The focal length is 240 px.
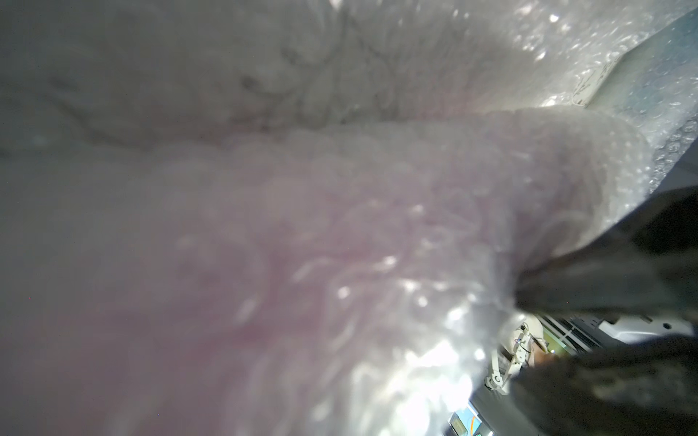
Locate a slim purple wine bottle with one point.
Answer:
(233, 309)

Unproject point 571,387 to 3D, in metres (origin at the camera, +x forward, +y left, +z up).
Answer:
(0.070, -0.064, -0.046)

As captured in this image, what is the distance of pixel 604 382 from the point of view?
0.067m

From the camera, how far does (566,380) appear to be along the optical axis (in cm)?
7.2

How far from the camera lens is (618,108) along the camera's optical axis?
0.229 m

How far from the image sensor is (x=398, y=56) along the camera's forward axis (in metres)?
0.067

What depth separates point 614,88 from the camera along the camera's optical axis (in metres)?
0.227

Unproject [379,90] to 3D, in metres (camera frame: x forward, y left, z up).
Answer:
(0.071, -0.009, 0.035)

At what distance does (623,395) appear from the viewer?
0.205 feet

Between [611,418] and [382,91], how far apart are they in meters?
0.098

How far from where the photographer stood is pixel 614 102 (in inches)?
9.04

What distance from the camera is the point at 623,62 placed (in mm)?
219
